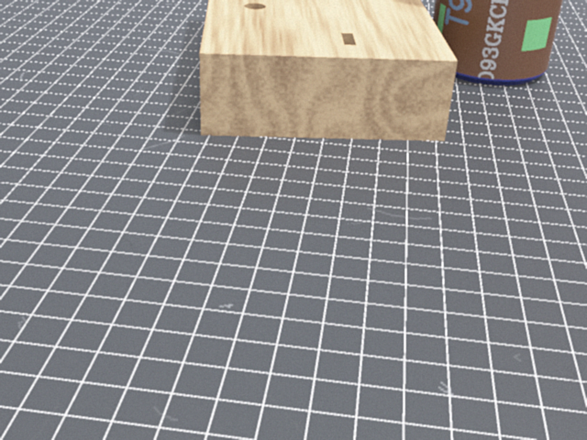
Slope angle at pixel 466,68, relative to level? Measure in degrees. 90
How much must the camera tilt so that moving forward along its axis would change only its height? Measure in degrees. 58
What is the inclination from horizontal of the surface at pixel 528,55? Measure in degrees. 90
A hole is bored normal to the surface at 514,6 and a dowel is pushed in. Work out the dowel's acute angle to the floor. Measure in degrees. 0
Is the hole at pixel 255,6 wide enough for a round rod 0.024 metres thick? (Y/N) N
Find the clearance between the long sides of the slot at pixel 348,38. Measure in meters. 0.006
